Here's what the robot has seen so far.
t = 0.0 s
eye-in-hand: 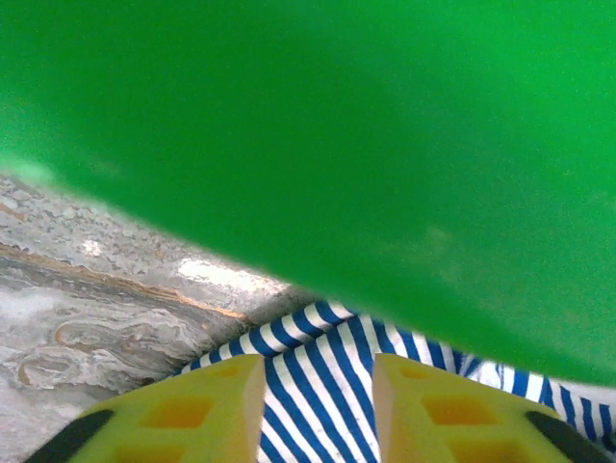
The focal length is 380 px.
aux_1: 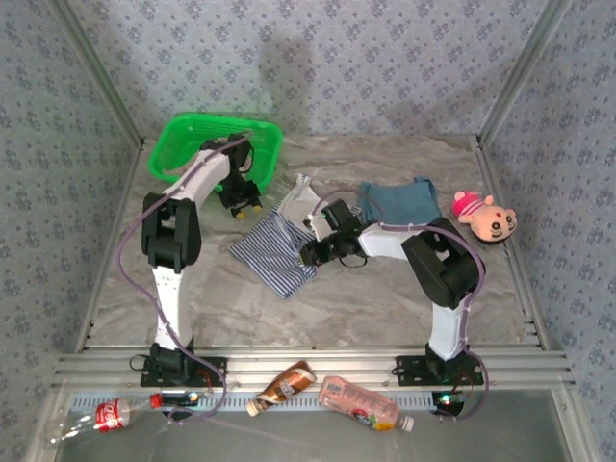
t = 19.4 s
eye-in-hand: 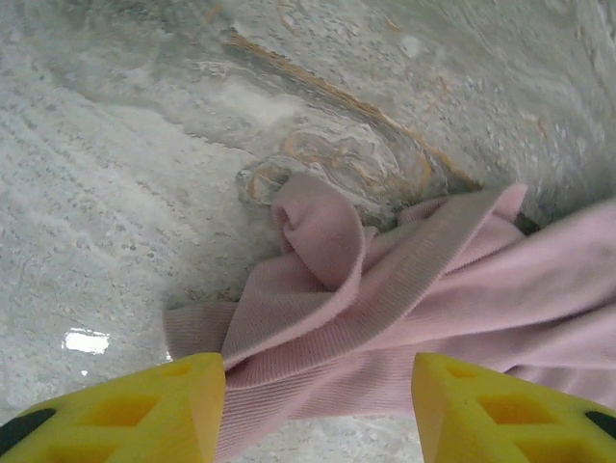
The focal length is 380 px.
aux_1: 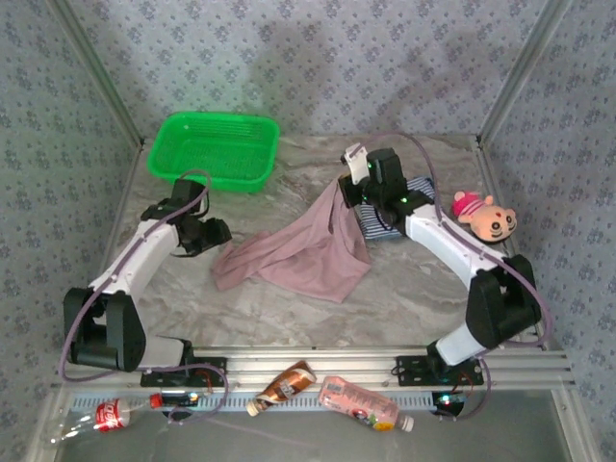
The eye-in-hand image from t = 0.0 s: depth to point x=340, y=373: 15.0 centimetres.
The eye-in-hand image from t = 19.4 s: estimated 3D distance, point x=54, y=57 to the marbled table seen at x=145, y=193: 6.2 centimetres.
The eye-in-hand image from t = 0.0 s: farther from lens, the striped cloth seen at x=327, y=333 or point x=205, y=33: The striped cloth seen at x=327, y=333.
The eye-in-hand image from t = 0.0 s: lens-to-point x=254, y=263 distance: 13.6 centimetres.
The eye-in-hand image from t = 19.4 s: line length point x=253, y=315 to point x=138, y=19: 13.2 centimetres.
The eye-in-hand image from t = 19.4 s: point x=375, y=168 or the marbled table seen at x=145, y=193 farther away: Point x=375, y=168.
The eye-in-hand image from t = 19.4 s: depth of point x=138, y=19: 15.4 centimetres.
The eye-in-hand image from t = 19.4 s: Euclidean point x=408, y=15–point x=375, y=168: 7.5 centimetres.
